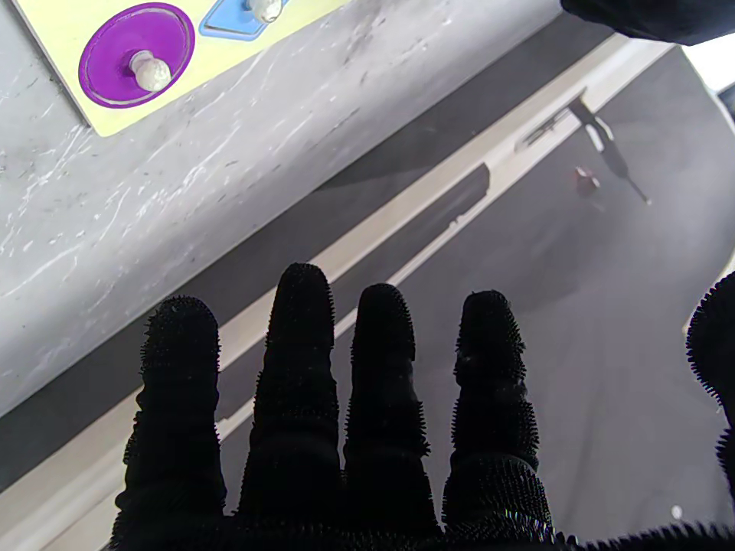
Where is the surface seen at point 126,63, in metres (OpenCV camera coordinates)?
(-0.092, -0.081, 0.162)

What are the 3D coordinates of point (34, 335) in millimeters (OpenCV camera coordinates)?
(-244, 44, 310)

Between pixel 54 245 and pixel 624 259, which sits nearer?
pixel 54 245

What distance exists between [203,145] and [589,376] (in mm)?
665

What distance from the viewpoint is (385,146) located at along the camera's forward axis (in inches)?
24.06

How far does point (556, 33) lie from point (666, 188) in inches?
14.82

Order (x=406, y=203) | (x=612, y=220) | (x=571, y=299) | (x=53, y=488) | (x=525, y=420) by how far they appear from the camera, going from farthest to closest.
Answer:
(x=612, y=220)
(x=571, y=299)
(x=406, y=203)
(x=53, y=488)
(x=525, y=420)

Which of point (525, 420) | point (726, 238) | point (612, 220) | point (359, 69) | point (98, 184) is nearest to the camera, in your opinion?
point (525, 420)

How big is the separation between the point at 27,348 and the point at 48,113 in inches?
9.41

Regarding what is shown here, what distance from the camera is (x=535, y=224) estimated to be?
2.263ft

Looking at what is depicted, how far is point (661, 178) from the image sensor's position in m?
0.822

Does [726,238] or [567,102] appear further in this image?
[726,238]

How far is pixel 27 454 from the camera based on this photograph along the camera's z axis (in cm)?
38.8

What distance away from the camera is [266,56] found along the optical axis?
0.770ft

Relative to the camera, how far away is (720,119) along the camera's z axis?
935 millimetres

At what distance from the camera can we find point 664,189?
82.0cm

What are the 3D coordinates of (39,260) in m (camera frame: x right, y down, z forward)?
(-0.183, -0.008, 0.237)

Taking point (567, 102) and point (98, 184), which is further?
point (567, 102)

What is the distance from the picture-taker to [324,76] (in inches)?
12.13

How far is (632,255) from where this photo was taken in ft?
2.476

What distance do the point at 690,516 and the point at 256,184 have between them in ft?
2.838

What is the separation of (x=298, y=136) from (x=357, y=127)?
0.400 feet

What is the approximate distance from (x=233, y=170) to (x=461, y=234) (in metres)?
0.394
